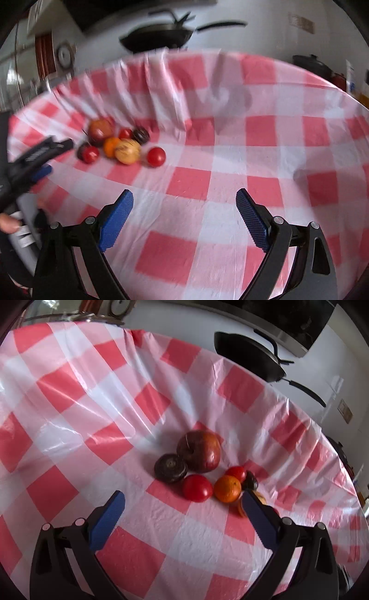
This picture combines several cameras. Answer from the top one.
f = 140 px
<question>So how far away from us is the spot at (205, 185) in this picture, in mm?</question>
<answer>194 millimeters.</answer>
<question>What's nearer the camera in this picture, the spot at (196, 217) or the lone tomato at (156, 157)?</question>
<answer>The spot at (196, 217) is the nearer one.</answer>
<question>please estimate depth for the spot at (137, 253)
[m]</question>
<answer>It's about 0.121 meters away.</answer>
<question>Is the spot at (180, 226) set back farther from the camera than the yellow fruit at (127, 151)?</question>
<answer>No.</answer>
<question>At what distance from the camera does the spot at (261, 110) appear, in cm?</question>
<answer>Looks like 20.3 centimeters.</answer>
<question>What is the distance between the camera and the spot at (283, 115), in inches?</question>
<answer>Depth: 7.6 inches.</answer>
